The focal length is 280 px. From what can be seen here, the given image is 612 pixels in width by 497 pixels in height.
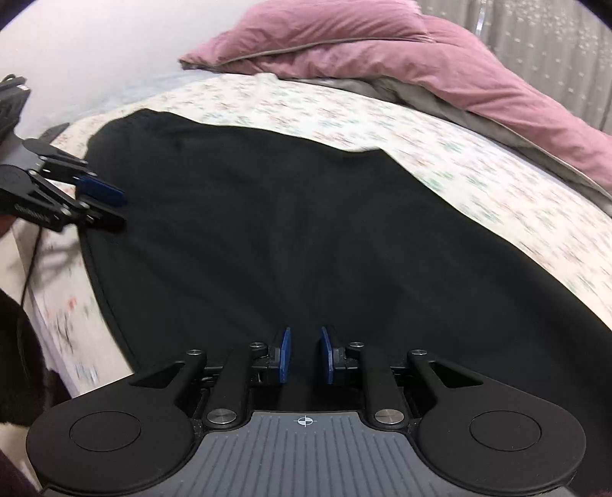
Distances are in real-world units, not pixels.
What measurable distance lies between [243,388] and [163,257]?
15.7 centimetres

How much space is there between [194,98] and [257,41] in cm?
35.4

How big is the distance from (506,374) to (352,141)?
1.150ft

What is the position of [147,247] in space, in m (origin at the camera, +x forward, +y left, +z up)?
(0.196, 0.123, 0.015)

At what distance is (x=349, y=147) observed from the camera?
36.3cm

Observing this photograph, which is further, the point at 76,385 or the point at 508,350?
the point at 508,350

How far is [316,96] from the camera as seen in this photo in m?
0.559

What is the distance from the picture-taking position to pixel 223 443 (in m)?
0.048

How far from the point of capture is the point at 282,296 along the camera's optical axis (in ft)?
0.583

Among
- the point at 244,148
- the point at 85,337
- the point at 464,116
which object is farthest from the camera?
the point at 464,116

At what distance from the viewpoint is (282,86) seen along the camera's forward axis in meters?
0.612

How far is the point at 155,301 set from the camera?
0.167 metres

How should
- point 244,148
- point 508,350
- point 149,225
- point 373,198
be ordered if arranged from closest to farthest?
point 508,350 → point 149,225 → point 373,198 → point 244,148

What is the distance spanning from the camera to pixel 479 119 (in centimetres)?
54.3

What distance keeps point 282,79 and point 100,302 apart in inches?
32.71

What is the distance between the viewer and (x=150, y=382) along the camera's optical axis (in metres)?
0.069

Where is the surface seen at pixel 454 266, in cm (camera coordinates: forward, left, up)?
(20.5, -11.5, 0.0)

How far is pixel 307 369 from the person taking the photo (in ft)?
0.435

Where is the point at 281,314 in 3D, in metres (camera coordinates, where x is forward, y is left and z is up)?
(0.167, 0.016, -0.029)

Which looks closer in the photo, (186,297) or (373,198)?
(186,297)

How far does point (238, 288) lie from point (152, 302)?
0.059 metres

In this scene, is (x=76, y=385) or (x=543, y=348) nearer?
(x=76, y=385)

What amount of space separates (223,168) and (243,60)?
29.28 inches
